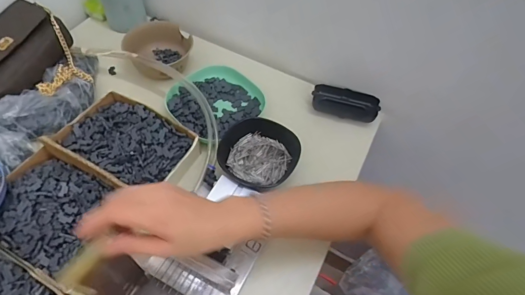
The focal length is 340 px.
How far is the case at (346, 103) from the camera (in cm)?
57.8
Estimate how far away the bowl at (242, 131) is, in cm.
49.1
